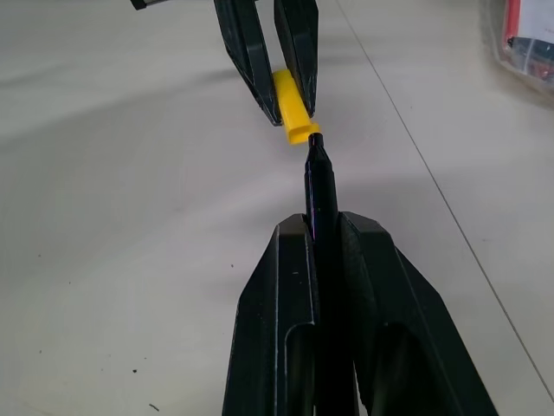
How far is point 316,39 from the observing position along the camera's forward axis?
13.6 centimetres

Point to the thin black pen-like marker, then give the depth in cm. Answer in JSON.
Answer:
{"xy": [318, 185], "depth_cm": 9.8}

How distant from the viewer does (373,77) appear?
310mm

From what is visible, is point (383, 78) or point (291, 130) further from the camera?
point (383, 78)

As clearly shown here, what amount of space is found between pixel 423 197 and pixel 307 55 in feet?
0.539

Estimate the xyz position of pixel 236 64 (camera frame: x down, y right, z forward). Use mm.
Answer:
(-58, -14, 137)

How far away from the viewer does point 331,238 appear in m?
0.088

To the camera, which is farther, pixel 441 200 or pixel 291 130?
pixel 441 200

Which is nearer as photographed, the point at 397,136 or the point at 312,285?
the point at 312,285

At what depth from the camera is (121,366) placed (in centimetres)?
17.9

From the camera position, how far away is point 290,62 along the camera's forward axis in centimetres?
14.2

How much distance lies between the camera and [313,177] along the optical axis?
10.0 centimetres

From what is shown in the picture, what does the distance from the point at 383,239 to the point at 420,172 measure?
216 mm

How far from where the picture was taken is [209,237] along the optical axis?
223 mm

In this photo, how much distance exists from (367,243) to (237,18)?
104mm

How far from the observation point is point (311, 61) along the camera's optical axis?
0.136 metres

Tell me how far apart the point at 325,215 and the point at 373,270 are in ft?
0.099

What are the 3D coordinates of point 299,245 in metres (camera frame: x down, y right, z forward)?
(0.008, 0.006, 0.074)
